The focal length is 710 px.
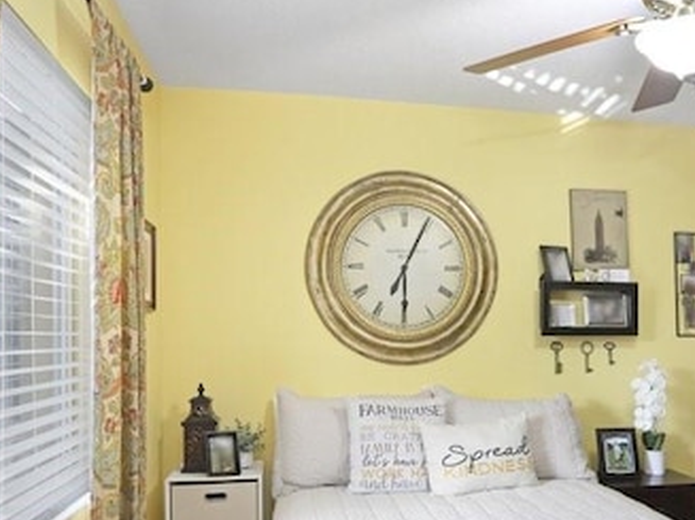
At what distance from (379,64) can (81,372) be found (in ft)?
5.57

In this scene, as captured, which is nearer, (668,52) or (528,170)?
(668,52)

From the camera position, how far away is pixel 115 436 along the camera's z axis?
2.19 m

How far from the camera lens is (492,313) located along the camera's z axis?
3509 millimetres

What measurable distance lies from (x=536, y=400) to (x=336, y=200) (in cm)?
137

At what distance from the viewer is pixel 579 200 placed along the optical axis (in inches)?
143

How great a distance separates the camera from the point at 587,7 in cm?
244

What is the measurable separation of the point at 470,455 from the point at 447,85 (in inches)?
66.1

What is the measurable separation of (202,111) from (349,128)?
68 centimetres

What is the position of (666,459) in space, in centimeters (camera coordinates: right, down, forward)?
(170, 106, 349)

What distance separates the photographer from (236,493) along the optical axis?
2946mm

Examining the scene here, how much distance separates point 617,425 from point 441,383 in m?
0.97

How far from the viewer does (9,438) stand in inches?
72.3

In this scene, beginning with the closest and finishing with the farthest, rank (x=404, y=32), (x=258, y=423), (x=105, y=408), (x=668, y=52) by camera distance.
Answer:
(x=668, y=52)
(x=105, y=408)
(x=404, y=32)
(x=258, y=423)

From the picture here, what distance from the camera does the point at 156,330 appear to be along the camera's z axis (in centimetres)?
335

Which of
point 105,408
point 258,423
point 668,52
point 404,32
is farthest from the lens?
point 258,423

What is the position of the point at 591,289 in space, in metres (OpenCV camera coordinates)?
(1.26, 0.15, 3.49)

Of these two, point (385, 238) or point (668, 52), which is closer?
point (668, 52)

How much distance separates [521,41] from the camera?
2742mm

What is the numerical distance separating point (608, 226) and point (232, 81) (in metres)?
1.99

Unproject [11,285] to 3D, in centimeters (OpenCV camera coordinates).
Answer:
(-83, 7, 193)

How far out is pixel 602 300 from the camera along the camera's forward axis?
11.5ft
